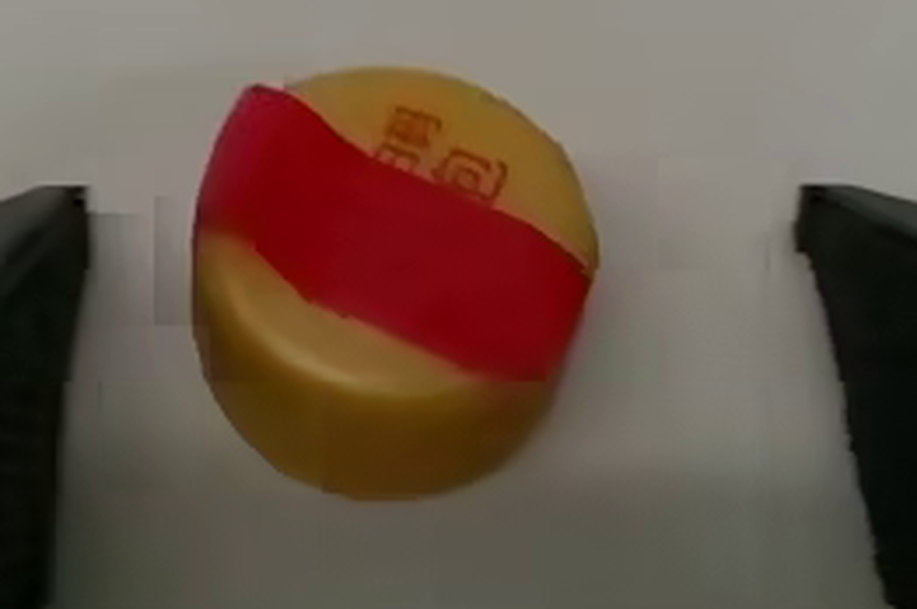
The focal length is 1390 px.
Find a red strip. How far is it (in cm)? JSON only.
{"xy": [404, 257], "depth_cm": 9.0}
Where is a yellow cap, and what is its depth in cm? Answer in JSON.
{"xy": [348, 407], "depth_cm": 8.7}
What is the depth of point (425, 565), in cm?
9.4
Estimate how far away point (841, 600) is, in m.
0.090
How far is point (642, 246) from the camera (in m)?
0.107
